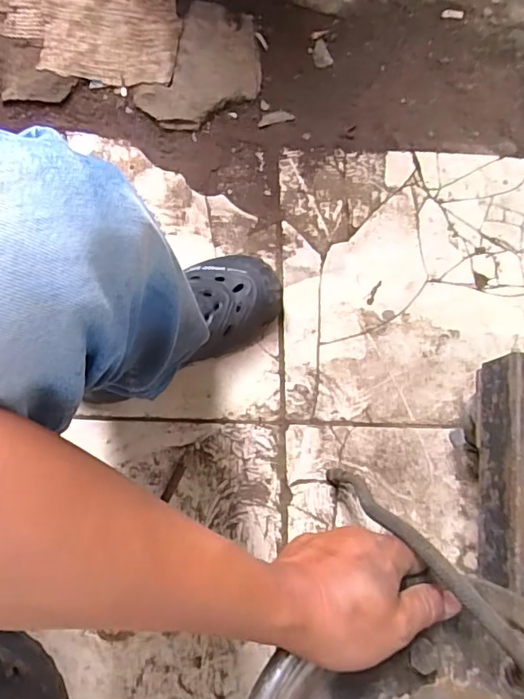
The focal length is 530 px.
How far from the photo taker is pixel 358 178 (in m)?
0.765

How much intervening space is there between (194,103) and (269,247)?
0.227 metres

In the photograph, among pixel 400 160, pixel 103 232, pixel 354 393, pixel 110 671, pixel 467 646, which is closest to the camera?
pixel 103 232

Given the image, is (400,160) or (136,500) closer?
(136,500)

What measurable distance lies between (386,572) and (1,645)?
407 mm

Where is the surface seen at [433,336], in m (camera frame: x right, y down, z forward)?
(0.218, -0.018, 0.717)

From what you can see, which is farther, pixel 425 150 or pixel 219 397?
pixel 425 150

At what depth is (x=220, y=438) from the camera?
64.3 cm

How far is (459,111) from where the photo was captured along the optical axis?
0.806 meters

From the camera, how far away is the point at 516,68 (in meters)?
0.842

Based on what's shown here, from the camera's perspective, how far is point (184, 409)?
0.643m

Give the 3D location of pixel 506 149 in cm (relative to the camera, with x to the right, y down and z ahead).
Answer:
(34.5, -28.9, 79.8)

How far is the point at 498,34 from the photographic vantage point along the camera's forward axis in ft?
2.752

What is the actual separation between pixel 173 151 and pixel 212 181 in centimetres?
6.9

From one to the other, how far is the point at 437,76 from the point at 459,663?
77.2 cm

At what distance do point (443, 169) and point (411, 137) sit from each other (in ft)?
0.215

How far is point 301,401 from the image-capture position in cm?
67.3

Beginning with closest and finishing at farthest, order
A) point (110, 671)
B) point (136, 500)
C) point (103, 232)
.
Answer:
point (103, 232) < point (136, 500) < point (110, 671)

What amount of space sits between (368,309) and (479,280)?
16.0 cm

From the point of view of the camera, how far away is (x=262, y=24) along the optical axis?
777 mm

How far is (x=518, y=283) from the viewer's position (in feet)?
2.494

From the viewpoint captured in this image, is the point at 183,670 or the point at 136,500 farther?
the point at 183,670

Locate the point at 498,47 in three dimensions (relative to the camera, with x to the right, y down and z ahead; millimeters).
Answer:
(350, -458, 837)
